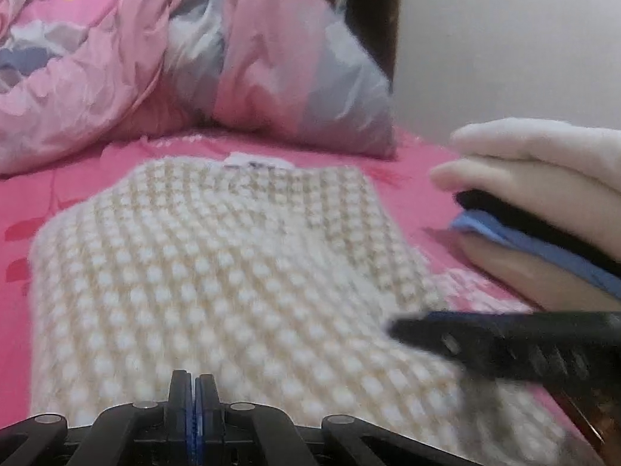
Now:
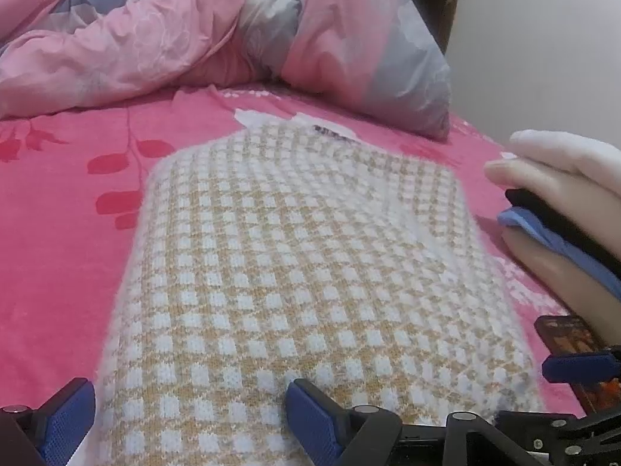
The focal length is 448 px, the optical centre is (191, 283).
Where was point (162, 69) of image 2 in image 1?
[87, 126]
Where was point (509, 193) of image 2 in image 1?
[460, 197]
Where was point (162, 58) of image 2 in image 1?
[86, 115]
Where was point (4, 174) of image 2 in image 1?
out of view
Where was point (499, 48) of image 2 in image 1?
[446, 59]
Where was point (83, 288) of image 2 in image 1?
out of view
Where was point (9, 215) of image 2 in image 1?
out of view
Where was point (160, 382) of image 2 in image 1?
out of view
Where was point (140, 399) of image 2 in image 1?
out of view
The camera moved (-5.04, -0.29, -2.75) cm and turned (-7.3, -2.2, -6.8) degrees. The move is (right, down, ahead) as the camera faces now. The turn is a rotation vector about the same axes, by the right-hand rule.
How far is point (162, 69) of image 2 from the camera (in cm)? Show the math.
Match in image 1: (87, 126)
Lens distortion: too large to triangulate
Estimated depth: about 57.5 cm
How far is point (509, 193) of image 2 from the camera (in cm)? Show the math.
Match in image 1: (460, 197)
Lens distortion: too large to triangulate
Estimated depth: about 36.3 cm
